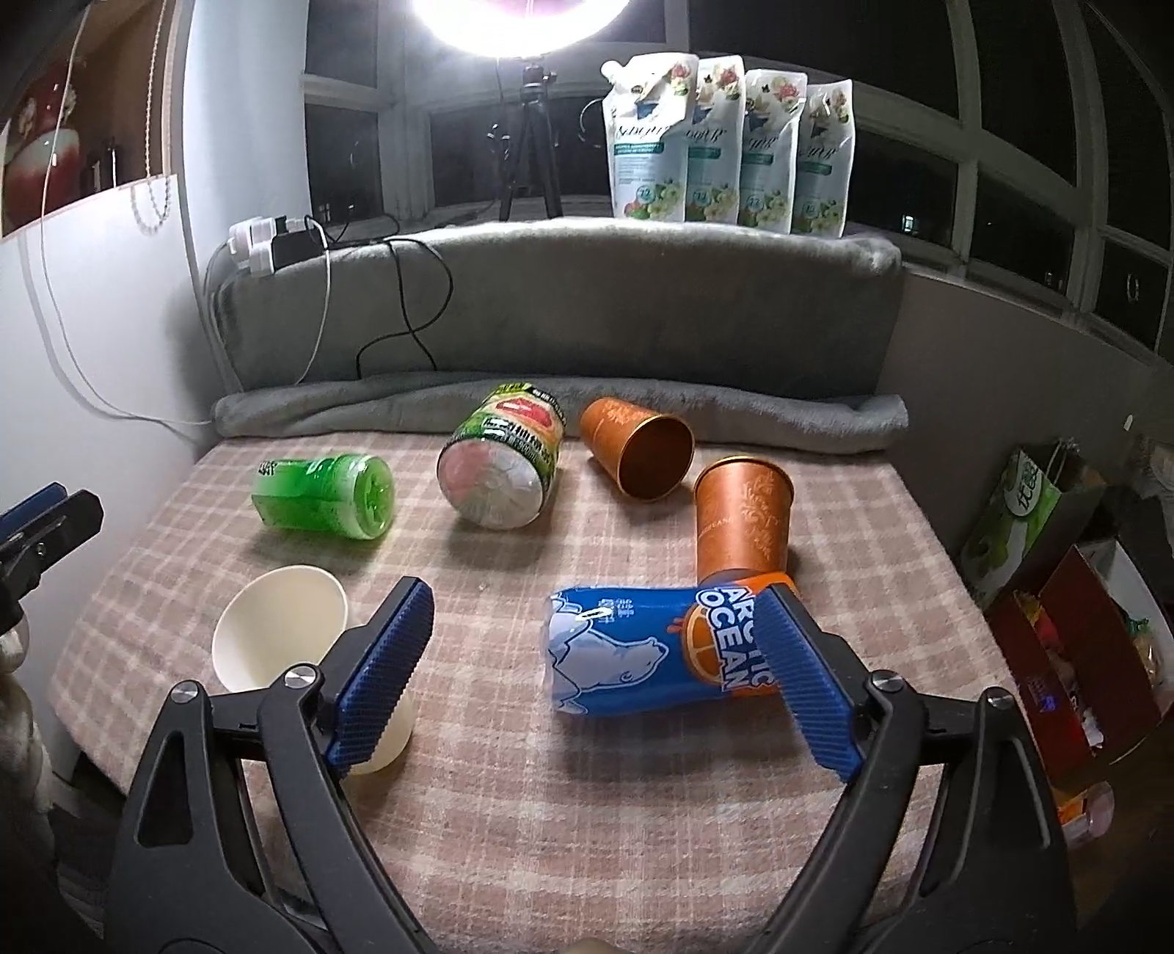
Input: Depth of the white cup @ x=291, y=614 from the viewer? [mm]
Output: 177 mm
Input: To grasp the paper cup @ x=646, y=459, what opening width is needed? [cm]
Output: 9.4 cm
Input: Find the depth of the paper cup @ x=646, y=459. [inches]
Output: 14.7 in
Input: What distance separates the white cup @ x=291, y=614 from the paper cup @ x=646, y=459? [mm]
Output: 286 mm
